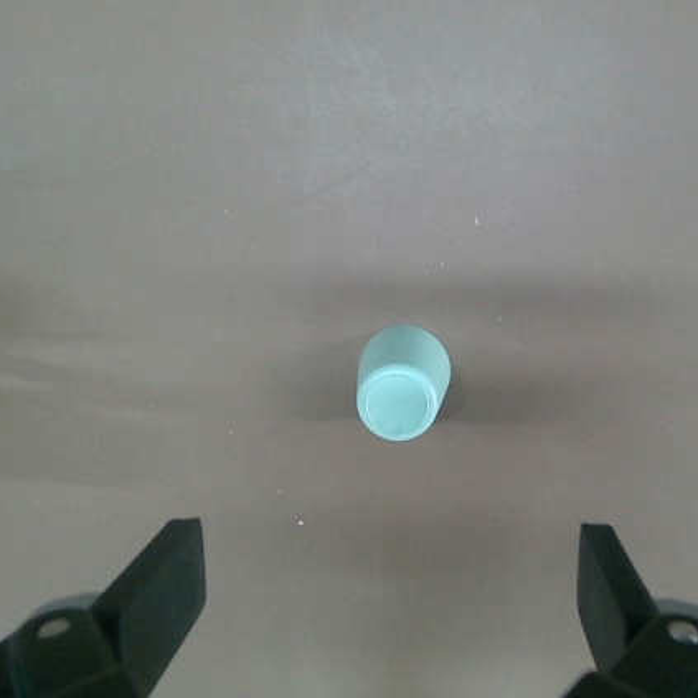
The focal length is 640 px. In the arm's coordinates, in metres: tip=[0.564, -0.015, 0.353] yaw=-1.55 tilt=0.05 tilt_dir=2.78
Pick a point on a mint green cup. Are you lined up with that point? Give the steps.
Mint green cup: pixel (405, 367)
Spot straight below the gripper: (429, 308)
Error right in the image: about -0.016 m
Error up in the image: about -0.028 m
Image right, in the arm's axes = (cos(yaw), sin(yaw)) = (cos(-1.55), sin(-1.55)) = (0.021, -1.000)
Image up, in the arm's axes = (-sin(yaw), cos(yaw)) = (1.000, 0.021)
Move = error right * image right + error up * image up = -0.016 * (0.021, -1.000) + (-0.028) * (1.000, 0.021) = (-0.028, 0.015) m
New position = tip + move = (0.564, -0.015) + (-0.028, 0.015) = (0.536, 0.000) m
Length of the move = sqrt((-0.028)^2 + 0.015^2) = 0.032 m
Lined up (within 0.02 m)? 0.032 >= 0.02, so no
